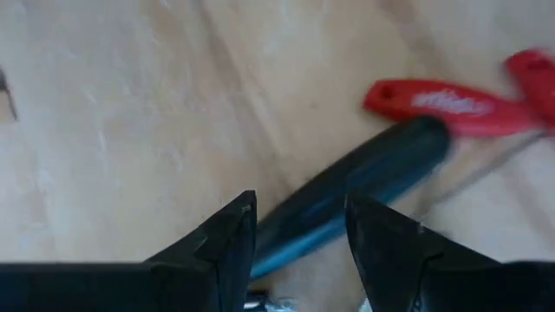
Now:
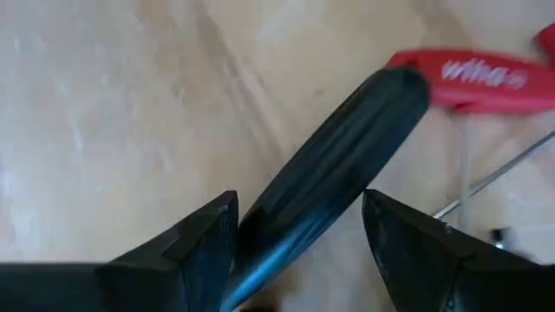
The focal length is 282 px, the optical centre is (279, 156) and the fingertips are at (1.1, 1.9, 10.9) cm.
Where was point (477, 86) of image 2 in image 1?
[443, 112]
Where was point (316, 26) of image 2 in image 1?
[314, 47]
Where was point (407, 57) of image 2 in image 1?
[385, 85]
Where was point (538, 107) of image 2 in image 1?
[496, 132]
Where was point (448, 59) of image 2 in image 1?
[422, 88]
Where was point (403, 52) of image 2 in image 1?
[383, 80]
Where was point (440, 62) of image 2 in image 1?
[414, 91]
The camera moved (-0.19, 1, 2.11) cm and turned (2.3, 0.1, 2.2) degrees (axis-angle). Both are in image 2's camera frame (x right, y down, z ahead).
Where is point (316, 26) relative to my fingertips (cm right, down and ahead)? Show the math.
Same point in image 1: (314, 47)
Lens distortion: small
Without the rotation = (314, 47) rotated by (-2.3, -0.1, -2.2) degrees = (309, 59)
Shift in y = 59 - 26 = 33 px
Pixels from centre = 59 - 156 = -97 px
Depth = (focal length * move down - pixels from centre * move ahead) / shift = (282 * 1 - (-97) * 2.11) / 33 = (282 - (-204.67)) / 33 = 486.67 / 33 = 14.7 cm
Right of the camera = (x - centre x) * depth / focal length = (316 - 279) * 14.7 / 282 = 1.9 cm
Down from the camera = (y - centre y) * depth / focal length = (26 - 156) * 14.7 / 282 = -6.8 cm
Offset = (right, down, depth) - fingertips = (1.9, -6.8, 14.7) - (1.1, 1.9, 10.9) = (0.8, -8.7, 3.8) cm
If I closed now, would that point be between the fingertips? no
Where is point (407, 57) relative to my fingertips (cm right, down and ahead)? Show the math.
Same point in image 1: (385, 85)
Lens distortion: small
Without the rotation = (385, 85) rotated by (-2.3, -0.1, -2.2) degrees = (381, 93)
Shift in y = 93 - 57 = 36 px
Pixels from centre = 93 - 156 = -63 px
Depth = (focal length * move down - pixels from centre * move ahead) / shift = (282 * 1 - (-63) * 2.11) / 36 = (282 - (-132.93)) / 36 = 414.93 / 36 = 11.5 cm
Right of the camera = (x - centre x) * depth / focal length = (407 - 279) * 11.5 / 282 = 5.2 cm
Down from the camera = (y - centre y) * depth / focal length = (57 - 156) * 11.5 / 282 = -4.0 cm
Offset = (right, down, depth) - fingertips = (5.2, -4.0, 11.5) - (1.1, 1.9, 10.9) = (4.1, -5.9, 0.6) cm
If I closed now, would that point be between the fingertips? no
